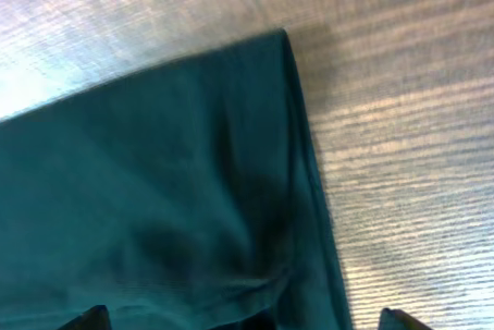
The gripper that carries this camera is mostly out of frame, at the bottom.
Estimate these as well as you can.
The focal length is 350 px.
(1) Which side of the fingers is the dark cloth at [131, 200] on, and how far over? In inches, please. Leave out the unit. Positive means left.
Solution: 2.2
(2) What is the forward (approach-axis) distance from the jaw tips to the dark cloth at [131, 200]? In inches, please. Leave out the unit.
Solution: 2.9
